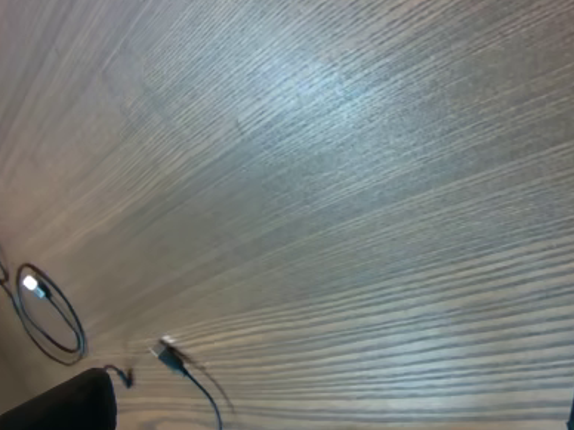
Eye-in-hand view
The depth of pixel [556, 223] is 228 millimeters.
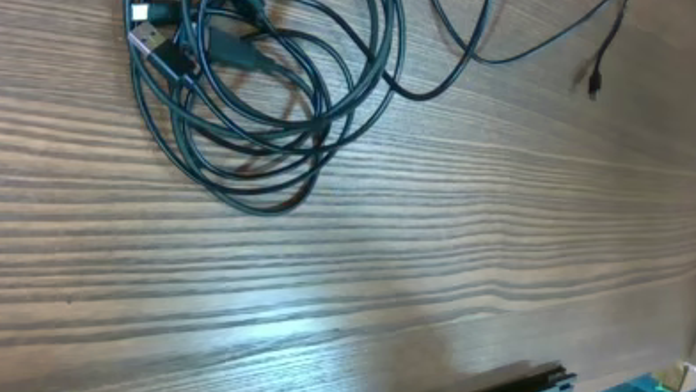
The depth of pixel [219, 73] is 297 millimeters.
